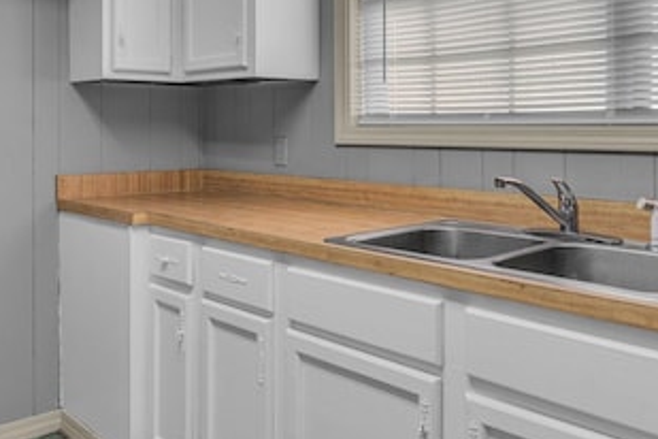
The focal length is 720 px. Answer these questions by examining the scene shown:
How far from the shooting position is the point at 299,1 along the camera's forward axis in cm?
265

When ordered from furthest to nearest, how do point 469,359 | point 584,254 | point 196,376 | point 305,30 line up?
point 305,30, point 196,376, point 584,254, point 469,359

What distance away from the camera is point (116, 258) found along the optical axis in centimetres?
250

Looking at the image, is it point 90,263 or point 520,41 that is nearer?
point 520,41

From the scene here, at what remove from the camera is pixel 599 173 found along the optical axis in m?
2.01

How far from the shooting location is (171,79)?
2896 millimetres

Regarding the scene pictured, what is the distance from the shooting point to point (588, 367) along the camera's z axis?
4.32 ft

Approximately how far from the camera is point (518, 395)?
4.73ft

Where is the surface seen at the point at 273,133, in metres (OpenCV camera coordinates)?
(-0.23, -0.36, 2.96)

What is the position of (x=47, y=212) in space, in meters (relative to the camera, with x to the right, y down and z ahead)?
(-1.13, -0.03, 2.83)

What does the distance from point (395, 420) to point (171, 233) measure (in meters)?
1.03

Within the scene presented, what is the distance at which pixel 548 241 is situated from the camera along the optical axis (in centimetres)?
192

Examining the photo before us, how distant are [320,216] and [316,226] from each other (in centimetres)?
25

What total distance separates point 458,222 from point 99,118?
5.25 ft

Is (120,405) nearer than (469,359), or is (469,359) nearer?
(469,359)

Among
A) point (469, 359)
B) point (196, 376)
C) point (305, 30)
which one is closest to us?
point (469, 359)

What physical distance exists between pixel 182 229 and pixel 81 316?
0.74 meters

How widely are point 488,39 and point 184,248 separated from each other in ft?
3.84

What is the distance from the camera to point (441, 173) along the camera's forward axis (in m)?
2.37

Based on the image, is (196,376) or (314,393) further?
(196,376)

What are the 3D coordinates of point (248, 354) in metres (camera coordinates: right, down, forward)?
(-0.23, 0.38, 2.08)

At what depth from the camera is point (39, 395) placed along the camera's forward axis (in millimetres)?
2871

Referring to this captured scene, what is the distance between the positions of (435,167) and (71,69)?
152 centimetres
